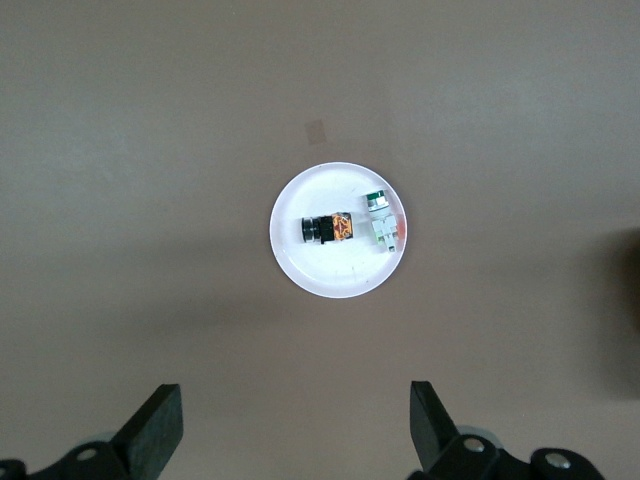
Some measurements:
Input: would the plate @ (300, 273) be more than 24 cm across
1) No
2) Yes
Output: 1) No
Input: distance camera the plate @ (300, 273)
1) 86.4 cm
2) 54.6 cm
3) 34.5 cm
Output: 2) 54.6 cm
